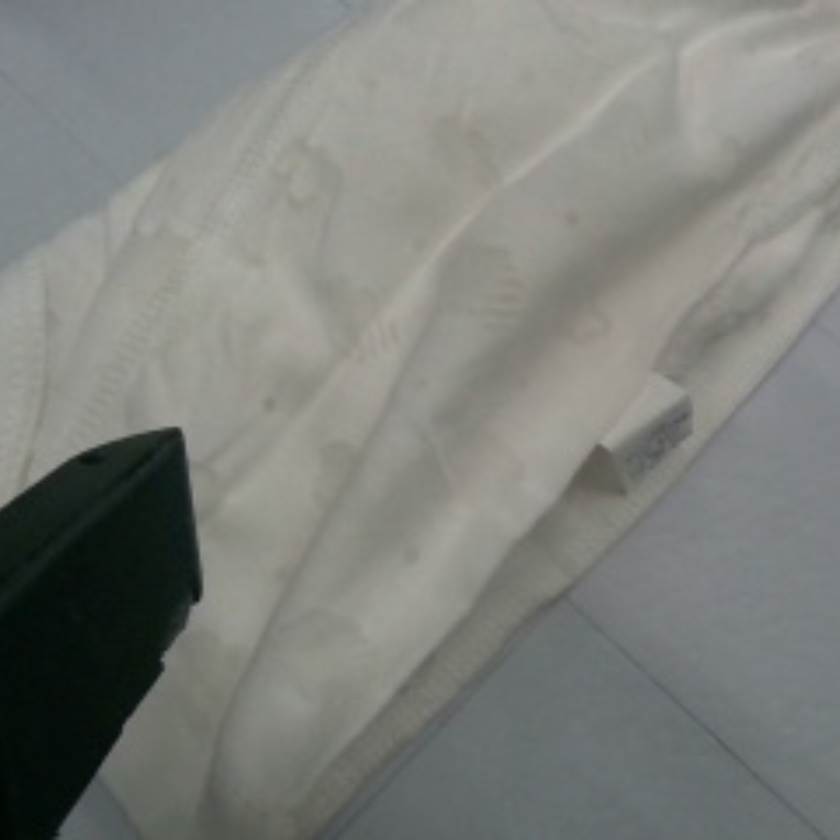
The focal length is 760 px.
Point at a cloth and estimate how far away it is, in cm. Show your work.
Pixel: (537, 201)
Endpoints: (219, 112), (622, 526)
Size in the image = √((622 - 219)² + (526 - 112)²) = 578 px
True size ≈ 12.2 cm
Depth = focal length × true size / size in the image = 760 × 12.2 / 578 = 16.0 cm
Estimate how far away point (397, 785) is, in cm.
14.5
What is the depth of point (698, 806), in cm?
14.3
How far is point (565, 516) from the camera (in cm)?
16.4
